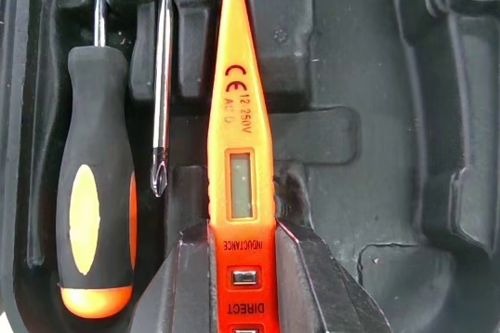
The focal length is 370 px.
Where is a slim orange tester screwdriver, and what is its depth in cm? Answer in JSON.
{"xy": [235, 127], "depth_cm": 9.7}
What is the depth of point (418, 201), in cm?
11.2
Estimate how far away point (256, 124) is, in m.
0.097
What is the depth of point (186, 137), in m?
0.120
